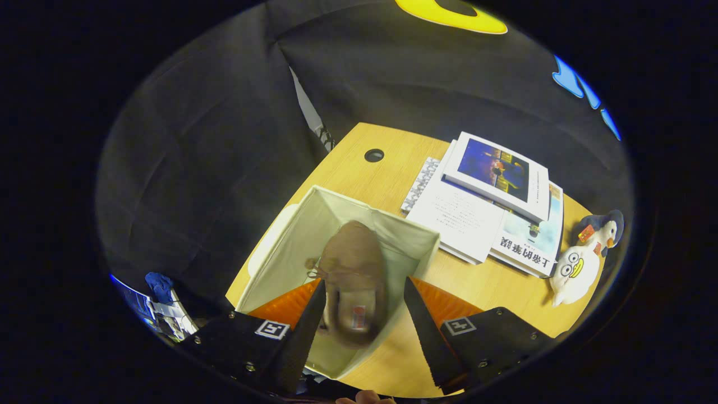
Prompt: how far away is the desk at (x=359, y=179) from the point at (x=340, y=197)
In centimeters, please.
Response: It's about 24.5 centimeters.

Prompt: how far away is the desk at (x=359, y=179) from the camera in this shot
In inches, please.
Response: 18.8 inches or so.

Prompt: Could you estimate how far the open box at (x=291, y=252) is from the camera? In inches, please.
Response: Around 10.4 inches.

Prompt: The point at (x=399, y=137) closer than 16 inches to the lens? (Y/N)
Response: N.

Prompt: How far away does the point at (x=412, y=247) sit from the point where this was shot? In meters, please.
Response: I'd say 0.276 meters.

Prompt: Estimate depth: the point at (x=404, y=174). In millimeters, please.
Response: 459 millimeters or so.

